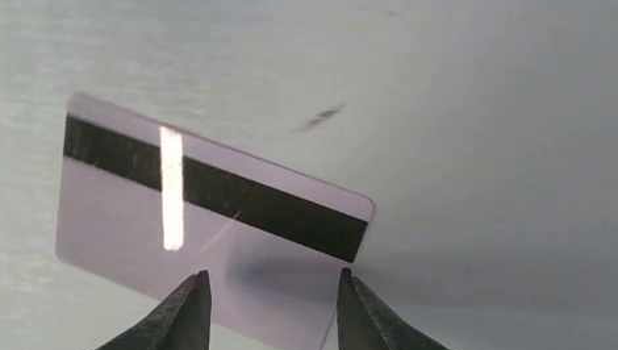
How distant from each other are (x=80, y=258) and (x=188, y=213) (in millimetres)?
41

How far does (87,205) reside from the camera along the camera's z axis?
0.525ft

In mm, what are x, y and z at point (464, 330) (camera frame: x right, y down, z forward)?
(40, 41, 147)

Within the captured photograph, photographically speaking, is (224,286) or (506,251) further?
(224,286)

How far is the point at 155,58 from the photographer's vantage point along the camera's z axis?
0.14m

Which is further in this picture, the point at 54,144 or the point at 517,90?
the point at 54,144

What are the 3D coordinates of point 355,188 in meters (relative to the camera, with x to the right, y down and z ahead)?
(0.011, 0.004, 0.141)

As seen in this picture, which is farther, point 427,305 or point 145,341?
point 427,305

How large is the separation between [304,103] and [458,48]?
36mm

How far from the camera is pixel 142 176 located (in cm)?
15.3

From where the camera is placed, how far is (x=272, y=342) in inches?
6.36

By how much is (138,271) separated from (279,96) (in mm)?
69

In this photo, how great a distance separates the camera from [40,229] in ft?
0.55

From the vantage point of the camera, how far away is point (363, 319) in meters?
0.11

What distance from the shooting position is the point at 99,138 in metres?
0.15

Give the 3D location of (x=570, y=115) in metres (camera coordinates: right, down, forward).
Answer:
(0.055, -0.013, 0.125)

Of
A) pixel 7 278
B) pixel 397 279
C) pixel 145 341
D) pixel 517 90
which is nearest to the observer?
pixel 145 341

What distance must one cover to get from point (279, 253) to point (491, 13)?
77 millimetres

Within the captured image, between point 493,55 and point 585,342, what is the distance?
7.5cm

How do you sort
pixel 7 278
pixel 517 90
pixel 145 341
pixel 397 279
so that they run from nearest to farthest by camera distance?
pixel 145 341 → pixel 517 90 → pixel 397 279 → pixel 7 278

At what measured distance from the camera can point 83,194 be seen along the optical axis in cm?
15.9

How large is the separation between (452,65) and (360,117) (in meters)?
0.02

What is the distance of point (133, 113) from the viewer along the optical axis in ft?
0.48
